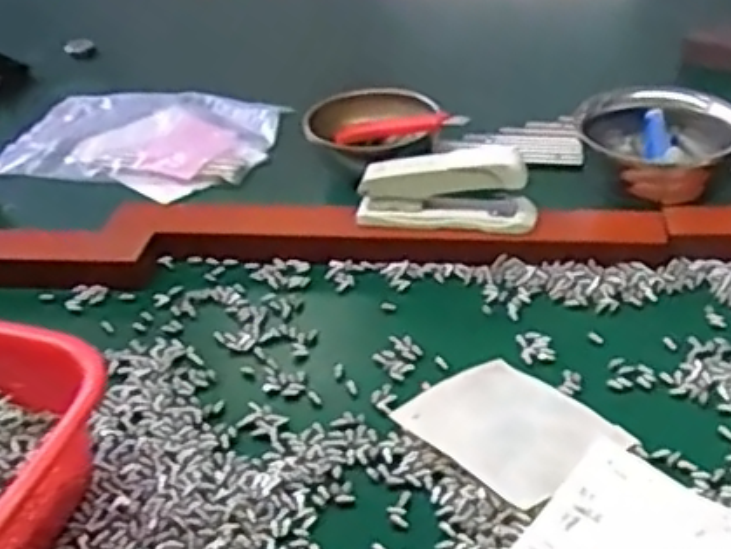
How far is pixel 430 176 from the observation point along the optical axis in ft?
2.24

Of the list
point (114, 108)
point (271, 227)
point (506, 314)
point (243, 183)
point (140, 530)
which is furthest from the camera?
point (114, 108)

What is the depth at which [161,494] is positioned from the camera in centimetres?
52.4

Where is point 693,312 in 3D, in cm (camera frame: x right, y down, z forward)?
(21.4, 2.5, 62.9)

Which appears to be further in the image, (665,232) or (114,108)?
(114,108)

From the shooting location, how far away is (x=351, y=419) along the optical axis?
56.0 cm

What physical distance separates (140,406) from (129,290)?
13.1 centimetres

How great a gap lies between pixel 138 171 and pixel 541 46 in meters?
0.62

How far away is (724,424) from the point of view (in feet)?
1.77

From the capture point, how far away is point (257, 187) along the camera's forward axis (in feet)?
2.70

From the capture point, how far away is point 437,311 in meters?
0.66

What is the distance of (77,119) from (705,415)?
64.1 centimetres

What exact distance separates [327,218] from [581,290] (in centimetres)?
19.2

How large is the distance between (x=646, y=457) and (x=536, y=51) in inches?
32.07

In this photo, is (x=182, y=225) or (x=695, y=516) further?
(x=182, y=225)

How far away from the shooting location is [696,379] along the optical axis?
57.2 centimetres

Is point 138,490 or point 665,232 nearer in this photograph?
point 138,490

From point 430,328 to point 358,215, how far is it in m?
0.11

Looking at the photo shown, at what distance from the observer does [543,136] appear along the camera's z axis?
2.769 feet

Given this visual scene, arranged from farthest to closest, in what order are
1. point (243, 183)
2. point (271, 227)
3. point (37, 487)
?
point (243, 183) > point (271, 227) > point (37, 487)

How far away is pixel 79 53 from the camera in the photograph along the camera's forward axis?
107.2cm

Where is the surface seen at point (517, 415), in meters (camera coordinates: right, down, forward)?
(0.086, 0.080, 0.549)

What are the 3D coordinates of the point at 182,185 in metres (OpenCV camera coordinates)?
(-0.147, -0.072, 0.806)
